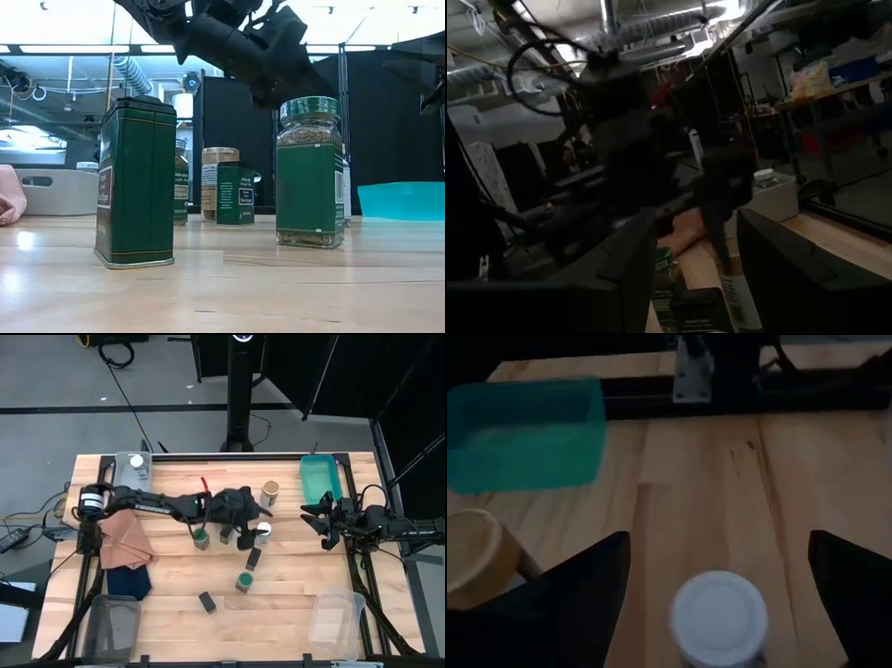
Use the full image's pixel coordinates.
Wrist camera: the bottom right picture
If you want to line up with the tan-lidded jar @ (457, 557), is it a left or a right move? left
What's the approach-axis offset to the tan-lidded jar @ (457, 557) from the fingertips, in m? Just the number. 0.056
